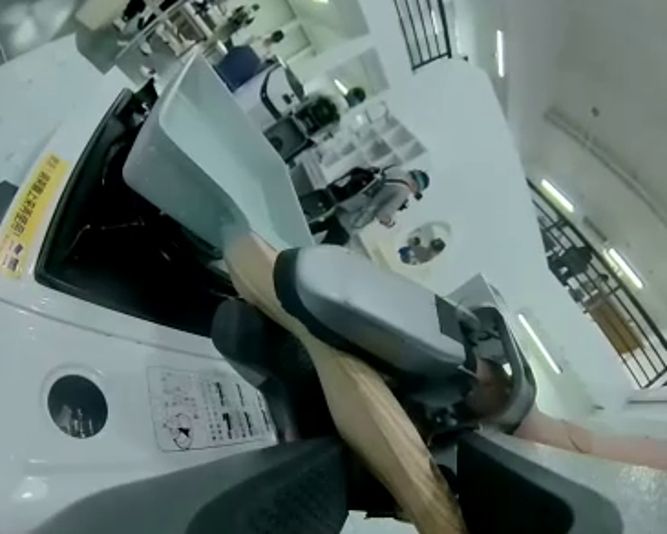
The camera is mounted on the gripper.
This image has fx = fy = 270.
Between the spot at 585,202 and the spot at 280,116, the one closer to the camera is the spot at 280,116.
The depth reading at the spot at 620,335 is 2.4 meters.
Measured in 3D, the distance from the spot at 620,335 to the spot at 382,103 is 4.6 meters.
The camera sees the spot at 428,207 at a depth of 2.8 meters.
